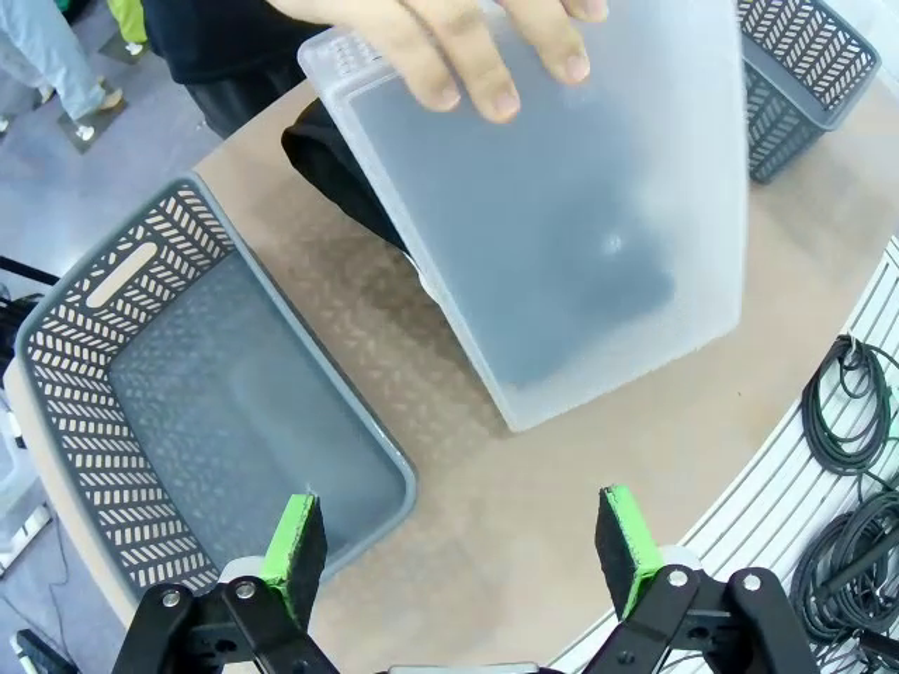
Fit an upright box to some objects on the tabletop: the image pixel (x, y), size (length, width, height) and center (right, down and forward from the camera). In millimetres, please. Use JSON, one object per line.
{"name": "gray plastic basket", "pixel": [184, 402], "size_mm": [309, 227, 114], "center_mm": [-193, 62, 366]}

